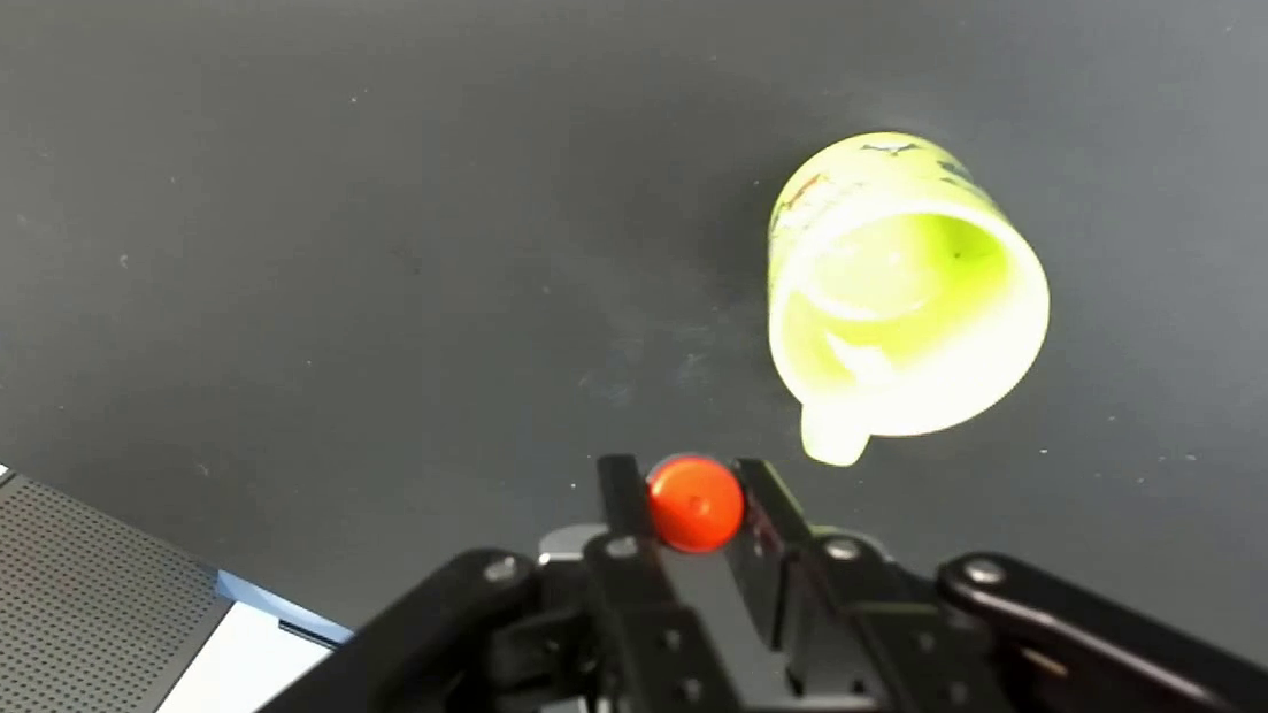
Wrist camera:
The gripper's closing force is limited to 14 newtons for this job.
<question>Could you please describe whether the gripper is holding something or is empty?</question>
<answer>The gripper is holding a round-ended object between its fingers.</answer>
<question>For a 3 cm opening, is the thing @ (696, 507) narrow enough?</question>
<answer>yes</answer>
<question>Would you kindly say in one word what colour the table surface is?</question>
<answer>Black</answer>
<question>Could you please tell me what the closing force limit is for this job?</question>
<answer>The closing force limit is 14 newtons.</answer>
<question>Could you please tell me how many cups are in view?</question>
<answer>One cup</answer>
